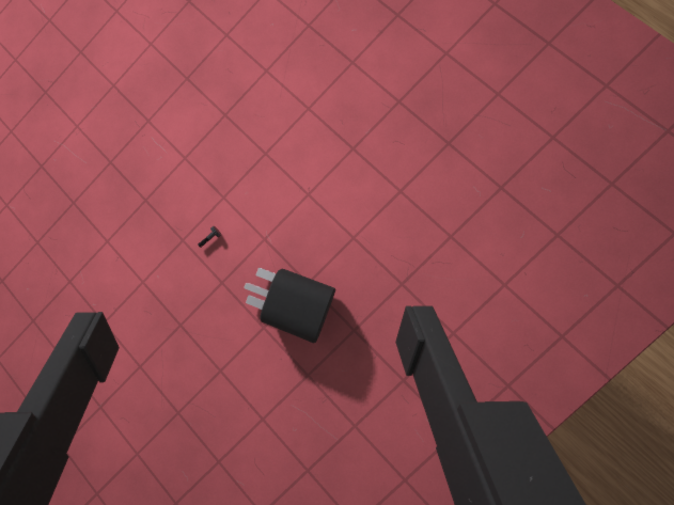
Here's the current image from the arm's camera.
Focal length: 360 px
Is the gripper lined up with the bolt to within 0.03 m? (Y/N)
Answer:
N
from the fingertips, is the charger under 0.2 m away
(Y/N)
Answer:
Y
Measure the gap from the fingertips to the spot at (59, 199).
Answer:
0.27 m
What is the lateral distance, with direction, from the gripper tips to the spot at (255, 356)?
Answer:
left 0.01 m
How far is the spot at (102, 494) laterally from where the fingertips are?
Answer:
left 0.14 m
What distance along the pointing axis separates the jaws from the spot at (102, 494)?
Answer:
0.02 m
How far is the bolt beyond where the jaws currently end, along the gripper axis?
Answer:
0.14 m
